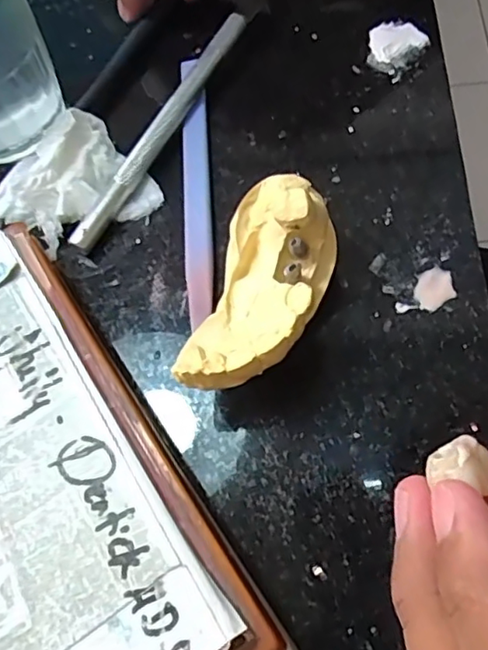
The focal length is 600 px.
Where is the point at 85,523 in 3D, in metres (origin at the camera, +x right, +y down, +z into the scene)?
(-0.036, 0.047, 0.150)

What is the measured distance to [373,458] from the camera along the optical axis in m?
0.165

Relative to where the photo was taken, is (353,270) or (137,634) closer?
(137,634)

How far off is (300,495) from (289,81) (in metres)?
0.161

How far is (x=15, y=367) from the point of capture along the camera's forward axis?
17.6cm

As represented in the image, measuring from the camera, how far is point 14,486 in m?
0.159

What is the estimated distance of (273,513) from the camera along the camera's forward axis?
0.165 m

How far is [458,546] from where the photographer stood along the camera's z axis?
0.104 m

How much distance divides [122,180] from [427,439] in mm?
138

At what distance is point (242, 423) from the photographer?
177 millimetres

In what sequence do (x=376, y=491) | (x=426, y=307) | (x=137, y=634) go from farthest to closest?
(x=426, y=307) → (x=376, y=491) → (x=137, y=634)

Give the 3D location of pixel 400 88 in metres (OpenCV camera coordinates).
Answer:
(0.062, -0.092, 0.225)

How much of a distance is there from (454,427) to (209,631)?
83mm

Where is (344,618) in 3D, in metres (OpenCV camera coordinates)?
(0.026, 0.073, 0.149)

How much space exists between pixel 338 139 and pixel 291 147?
1.8 cm

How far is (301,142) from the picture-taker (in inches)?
8.74

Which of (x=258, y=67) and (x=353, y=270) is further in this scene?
(x=258, y=67)

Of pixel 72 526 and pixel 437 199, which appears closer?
pixel 72 526

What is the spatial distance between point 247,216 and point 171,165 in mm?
58

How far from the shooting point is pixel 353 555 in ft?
0.509

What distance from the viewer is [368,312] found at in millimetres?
186

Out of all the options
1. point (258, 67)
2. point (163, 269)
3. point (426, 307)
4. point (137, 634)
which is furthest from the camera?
point (258, 67)

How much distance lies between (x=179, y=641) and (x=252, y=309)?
0.086 metres
